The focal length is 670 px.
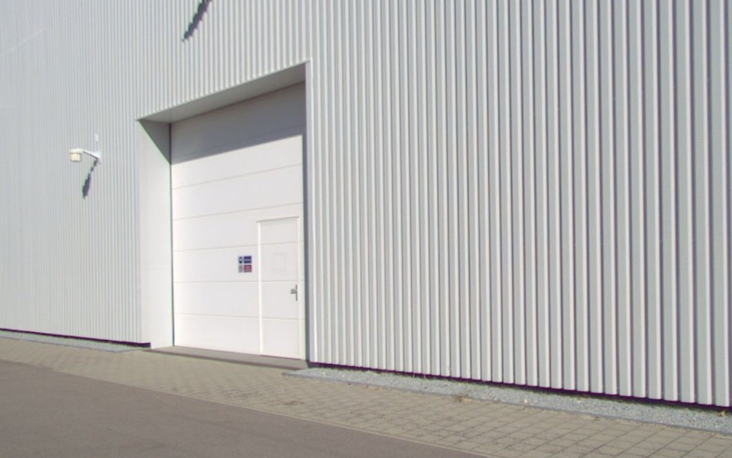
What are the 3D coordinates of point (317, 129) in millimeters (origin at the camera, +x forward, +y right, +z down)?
(9670, -663, -1356)

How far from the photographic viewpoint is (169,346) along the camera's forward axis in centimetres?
1352

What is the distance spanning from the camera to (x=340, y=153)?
367 inches

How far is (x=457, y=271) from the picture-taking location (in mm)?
7861

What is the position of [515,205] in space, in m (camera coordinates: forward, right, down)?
(7.37, 1.65, -0.25)

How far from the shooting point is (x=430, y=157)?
323 inches

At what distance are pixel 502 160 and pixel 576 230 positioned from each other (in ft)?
3.89

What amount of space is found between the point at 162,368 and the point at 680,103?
8.11 meters

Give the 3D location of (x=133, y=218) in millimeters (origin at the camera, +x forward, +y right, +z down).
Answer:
(13477, -4528, -190)

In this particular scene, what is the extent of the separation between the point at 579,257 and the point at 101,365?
26.7ft

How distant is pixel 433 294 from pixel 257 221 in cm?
463

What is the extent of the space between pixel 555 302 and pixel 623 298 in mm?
729

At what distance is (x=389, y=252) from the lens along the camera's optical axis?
861 centimetres

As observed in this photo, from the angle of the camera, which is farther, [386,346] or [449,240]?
[386,346]

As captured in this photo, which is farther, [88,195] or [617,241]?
[88,195]

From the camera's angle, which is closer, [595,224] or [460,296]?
[595,224]

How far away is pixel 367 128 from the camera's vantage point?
9.03 m

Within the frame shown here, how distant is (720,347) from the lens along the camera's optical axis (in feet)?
19.0

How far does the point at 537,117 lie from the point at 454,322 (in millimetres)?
2451

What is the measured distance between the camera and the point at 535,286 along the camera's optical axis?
23.4 feet

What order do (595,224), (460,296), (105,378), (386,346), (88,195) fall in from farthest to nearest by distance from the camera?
1. (88,195)
2. (105,378)
3. (386,346)
4. (460,296)
5. (595,224)

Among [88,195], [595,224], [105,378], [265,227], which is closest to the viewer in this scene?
[595,224]

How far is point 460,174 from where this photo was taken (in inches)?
310
